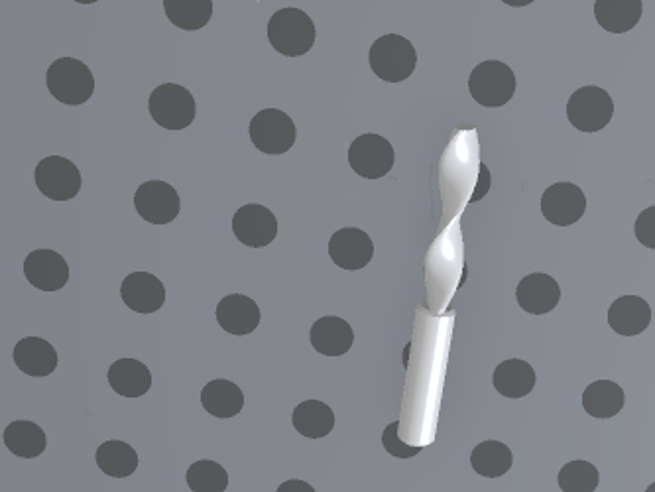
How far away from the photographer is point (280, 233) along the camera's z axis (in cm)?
23.3

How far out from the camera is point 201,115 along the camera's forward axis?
22.8cm

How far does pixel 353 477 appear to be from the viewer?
0.247 m

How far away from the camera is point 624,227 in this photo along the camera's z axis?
0.223m

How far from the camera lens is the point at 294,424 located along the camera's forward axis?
0.245m

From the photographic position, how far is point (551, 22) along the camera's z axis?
0.701 feet
